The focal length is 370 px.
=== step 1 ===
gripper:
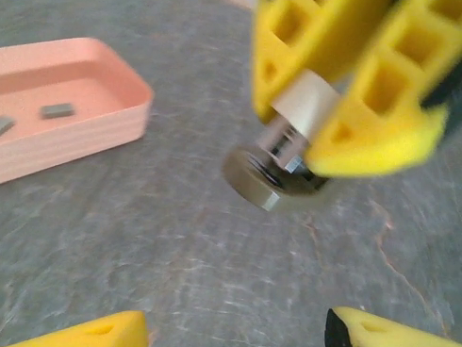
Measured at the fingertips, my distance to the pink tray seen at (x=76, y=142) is 26 cm.
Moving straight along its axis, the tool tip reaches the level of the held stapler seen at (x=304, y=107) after 4 cm.
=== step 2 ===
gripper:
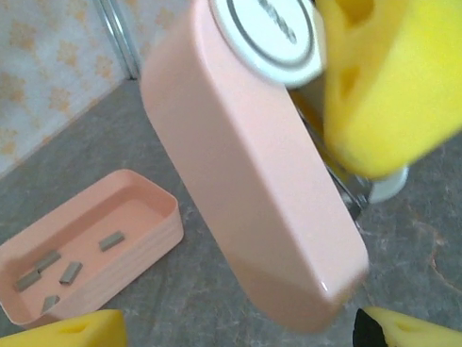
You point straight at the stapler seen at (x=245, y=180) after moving 0 cm right and 5 cm up.
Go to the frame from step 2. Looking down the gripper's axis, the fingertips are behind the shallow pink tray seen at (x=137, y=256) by 22 cm.
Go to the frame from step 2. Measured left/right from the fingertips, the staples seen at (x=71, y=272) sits 17 cm left.
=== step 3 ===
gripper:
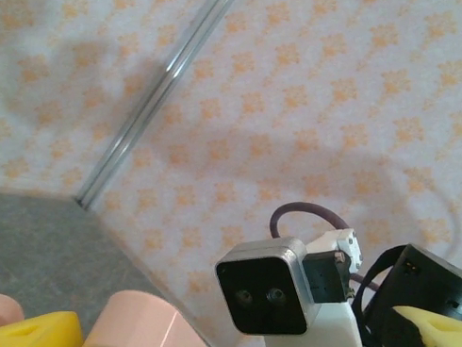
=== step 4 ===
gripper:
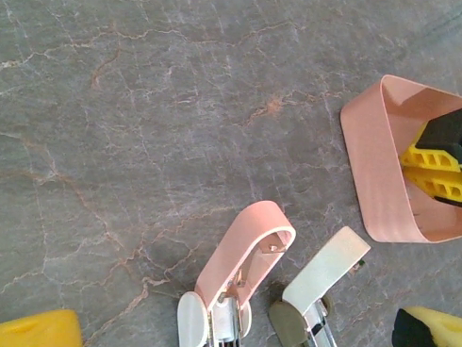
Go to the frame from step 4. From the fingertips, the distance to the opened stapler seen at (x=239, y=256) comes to 5 cm.
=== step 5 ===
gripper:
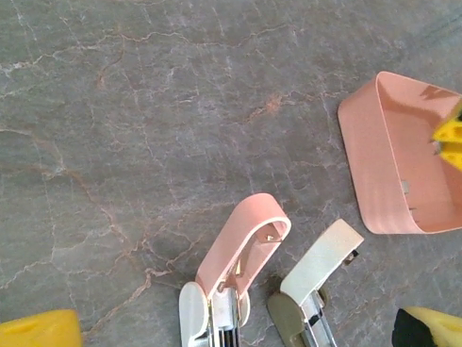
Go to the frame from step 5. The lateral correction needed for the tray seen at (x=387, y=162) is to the right.
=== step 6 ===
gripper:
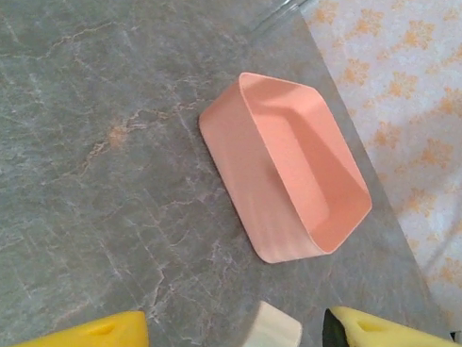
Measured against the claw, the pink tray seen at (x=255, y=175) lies right.
